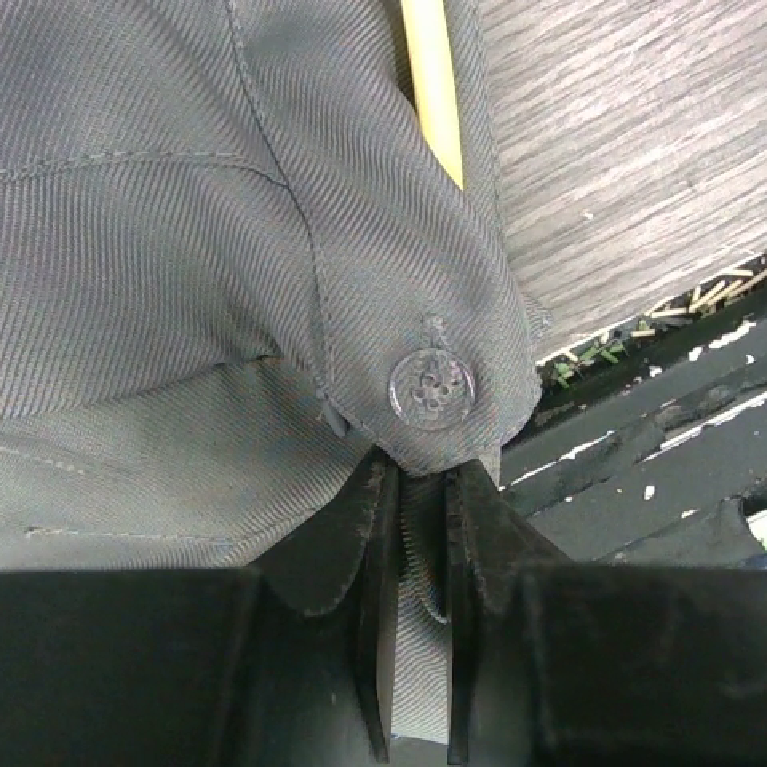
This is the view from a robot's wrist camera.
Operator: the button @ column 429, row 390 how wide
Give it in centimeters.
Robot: 1.6
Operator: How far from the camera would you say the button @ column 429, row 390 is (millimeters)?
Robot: 131
